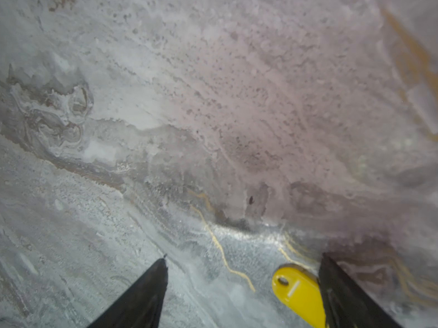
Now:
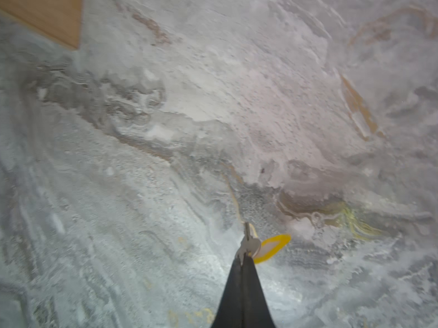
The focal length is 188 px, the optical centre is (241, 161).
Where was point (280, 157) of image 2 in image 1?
[277, 178]
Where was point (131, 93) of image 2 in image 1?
[49, 96]
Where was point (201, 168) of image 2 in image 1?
[163, 198]
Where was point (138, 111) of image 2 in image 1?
[64, 122]
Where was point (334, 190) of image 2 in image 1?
[373, 229]
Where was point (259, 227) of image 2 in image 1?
[257, 278]
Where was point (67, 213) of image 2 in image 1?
[32, 253]
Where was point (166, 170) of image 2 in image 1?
[120, 203]
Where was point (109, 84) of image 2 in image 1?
[19, 86]
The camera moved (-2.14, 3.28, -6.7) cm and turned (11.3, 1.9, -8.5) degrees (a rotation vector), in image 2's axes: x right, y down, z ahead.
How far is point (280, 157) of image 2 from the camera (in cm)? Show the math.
Same point in image 1: (277, 178)
Lens distortion: small
Corrected for the turn = (277, 178) rotated by (-11.3, -1.9, 8.5) degrees = (266, 221)
Shift in y = 221 - 157 = 64 px
Pixels from centre = 221 - 161 = 60 px
Depth = (focal length * move down - pixels from centre * move ahead) / shift = (188 * 3.28 - 60 * (-6.7)) / 64 = (616.64 - (-402)) / 64 = 1018.64 / 64 = 15.9 cm
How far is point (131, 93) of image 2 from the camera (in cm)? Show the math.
Same point in image 1: (49, 96)
Lens distortion: small
Corrected for the turn = (49, 96) rotated by (-11.3, -1.9, 8.5) degrees = (57, 107)
Shift in x = 57 - 131 = -74 px
Pixels from centre = 57 - 241 = -184 px
Depth = (focal length * move right - pixels from centre * move ahead) / shift = (188 * (-2.14) - (-184) * (-6.7)) / (-74) = (-402.32 - 1232.8) / (-74) = -1635.12 / (-74) = 22.1 cm
